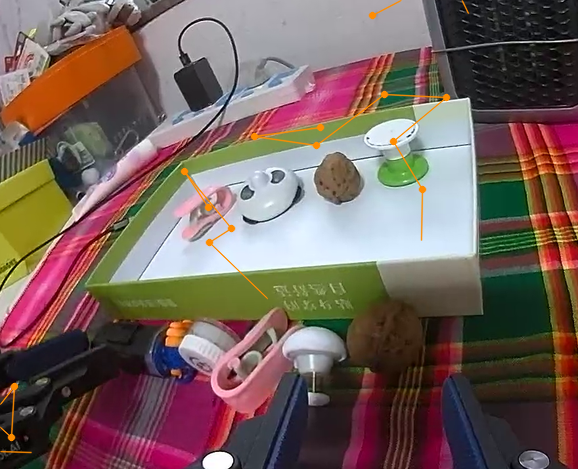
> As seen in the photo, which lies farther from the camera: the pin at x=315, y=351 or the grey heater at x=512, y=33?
grey heater
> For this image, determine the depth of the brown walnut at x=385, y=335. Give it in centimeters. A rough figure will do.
14
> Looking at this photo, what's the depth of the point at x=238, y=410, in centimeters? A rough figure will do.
16
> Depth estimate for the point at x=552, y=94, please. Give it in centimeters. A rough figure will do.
21
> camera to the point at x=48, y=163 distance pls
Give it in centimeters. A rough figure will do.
55
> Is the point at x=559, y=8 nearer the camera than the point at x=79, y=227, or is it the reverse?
point at x=559, y=8
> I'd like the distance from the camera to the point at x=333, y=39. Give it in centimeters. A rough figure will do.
58
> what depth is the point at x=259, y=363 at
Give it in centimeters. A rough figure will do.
16
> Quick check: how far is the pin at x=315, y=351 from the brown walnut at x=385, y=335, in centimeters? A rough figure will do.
3
